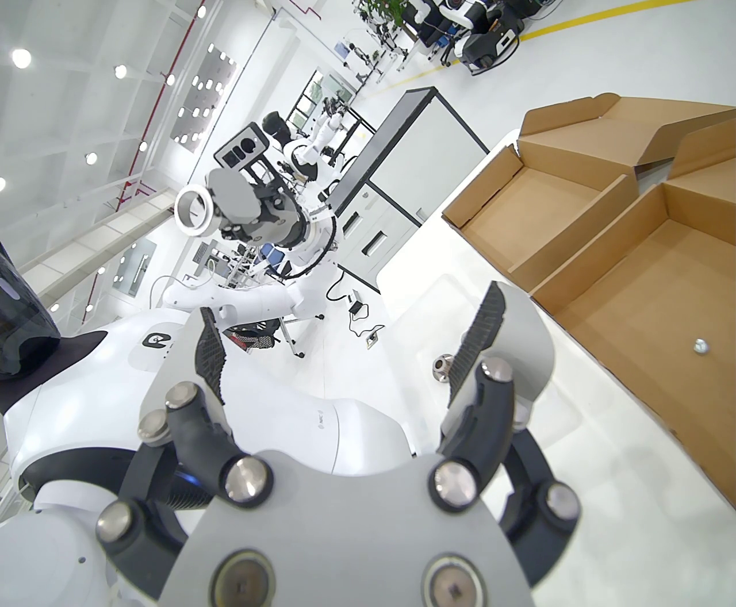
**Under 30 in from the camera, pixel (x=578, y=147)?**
yes

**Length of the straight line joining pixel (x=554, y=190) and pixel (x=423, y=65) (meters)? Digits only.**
4.645

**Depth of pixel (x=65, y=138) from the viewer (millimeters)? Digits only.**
3938

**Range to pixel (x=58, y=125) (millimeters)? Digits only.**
3744

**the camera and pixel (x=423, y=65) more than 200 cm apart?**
yes

